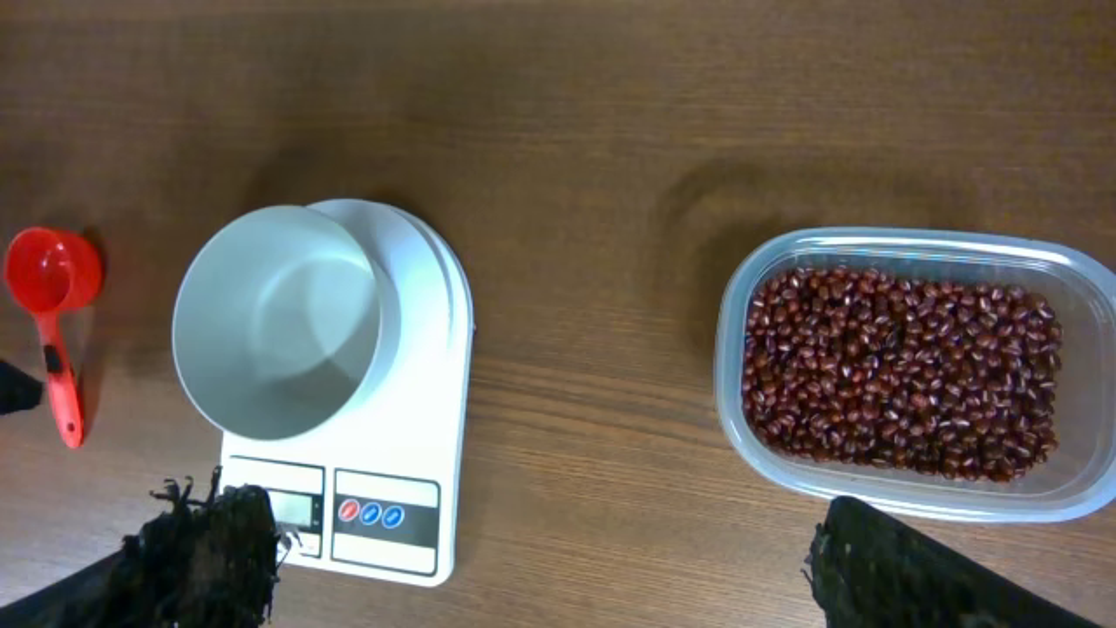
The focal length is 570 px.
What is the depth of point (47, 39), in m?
0.459
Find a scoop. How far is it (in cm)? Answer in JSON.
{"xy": [53, 262], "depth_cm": 40.4}
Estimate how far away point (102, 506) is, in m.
0.388
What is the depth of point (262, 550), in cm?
9.1
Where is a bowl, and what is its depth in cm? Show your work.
Pixel: (1068, 487)
Endpoints: (912, 513), (921, 231)
Size in pixels = sqrt((921 - 912)^2 + (513 - 231)^2) = 282 px
Actual size ≈ 11.9 cm
Distance = focal length * actual size / size in pixels = 570 * 11.9 / 282 = 24.1 cm
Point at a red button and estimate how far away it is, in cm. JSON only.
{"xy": [351, 508], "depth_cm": 33.3}
